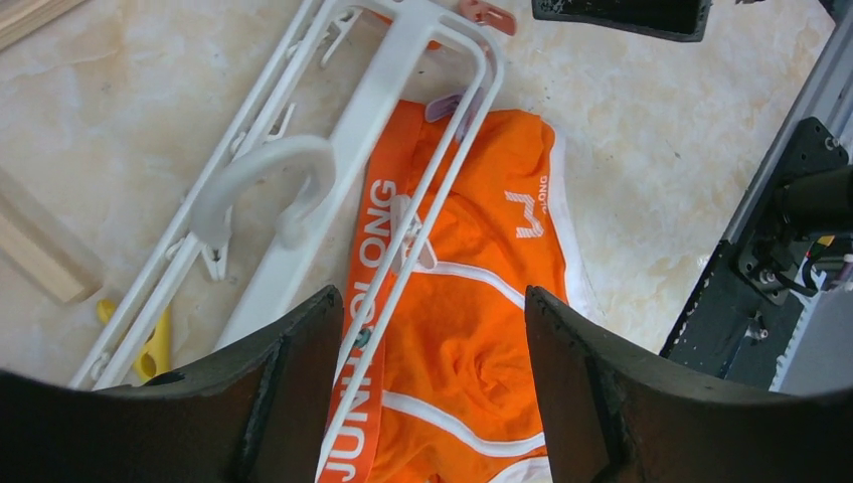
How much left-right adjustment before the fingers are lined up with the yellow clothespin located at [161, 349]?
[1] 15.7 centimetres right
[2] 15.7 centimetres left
2
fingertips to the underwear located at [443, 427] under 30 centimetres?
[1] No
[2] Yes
2
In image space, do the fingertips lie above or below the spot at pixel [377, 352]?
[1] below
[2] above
2
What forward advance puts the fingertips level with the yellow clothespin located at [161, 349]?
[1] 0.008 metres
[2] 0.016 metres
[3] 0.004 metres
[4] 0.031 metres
4
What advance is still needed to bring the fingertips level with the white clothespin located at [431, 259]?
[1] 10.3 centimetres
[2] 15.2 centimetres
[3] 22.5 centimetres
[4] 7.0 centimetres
1
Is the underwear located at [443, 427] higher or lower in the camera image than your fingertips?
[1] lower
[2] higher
1
